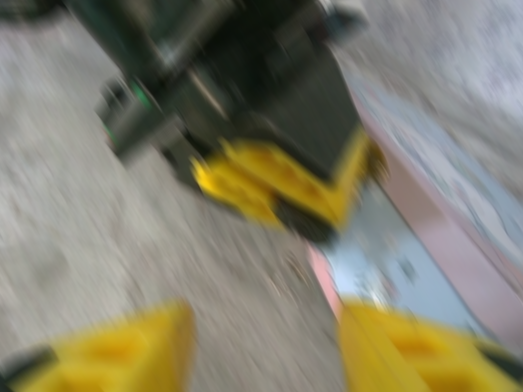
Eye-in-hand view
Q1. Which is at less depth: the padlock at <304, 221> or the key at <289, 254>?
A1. padlock

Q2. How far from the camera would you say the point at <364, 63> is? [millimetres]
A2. 526

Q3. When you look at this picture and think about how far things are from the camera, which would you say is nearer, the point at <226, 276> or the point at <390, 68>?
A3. point at <226, 276>

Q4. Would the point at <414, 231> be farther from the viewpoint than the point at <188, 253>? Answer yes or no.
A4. no

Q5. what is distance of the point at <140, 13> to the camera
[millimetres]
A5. 93

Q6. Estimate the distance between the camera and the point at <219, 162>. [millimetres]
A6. 121

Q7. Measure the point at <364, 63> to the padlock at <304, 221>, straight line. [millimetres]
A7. 482

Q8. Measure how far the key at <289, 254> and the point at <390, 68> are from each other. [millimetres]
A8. 452

